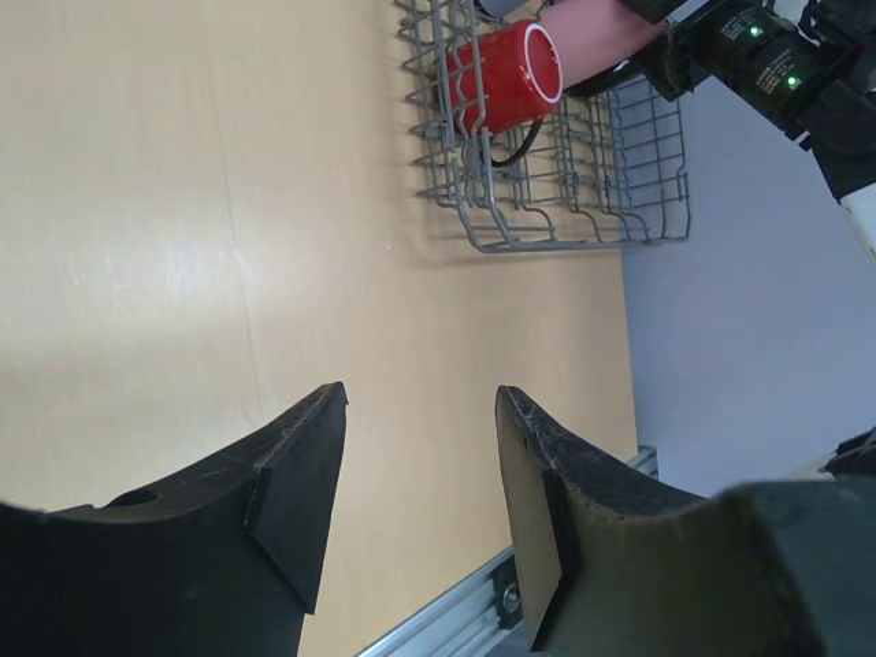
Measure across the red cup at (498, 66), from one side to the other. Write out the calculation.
True span: about 8.1 cm
Edge pixels: (487, 34), (518, 123)
Span in the image = sqrt((518 - 487)^2 + (123 - 34)^2) = 94 px
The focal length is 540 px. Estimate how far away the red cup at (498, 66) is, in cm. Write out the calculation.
Depth = focal length * true span / span in the image = 540 * 8.1 / 94 = 46.5 cm
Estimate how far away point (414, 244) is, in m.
0.494
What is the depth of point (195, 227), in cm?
35.2
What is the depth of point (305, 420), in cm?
11.1
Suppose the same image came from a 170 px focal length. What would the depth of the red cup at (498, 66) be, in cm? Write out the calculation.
Depth = focal length * true span / span in the image = 170 * 8.1 / 94 = 14.6 cm
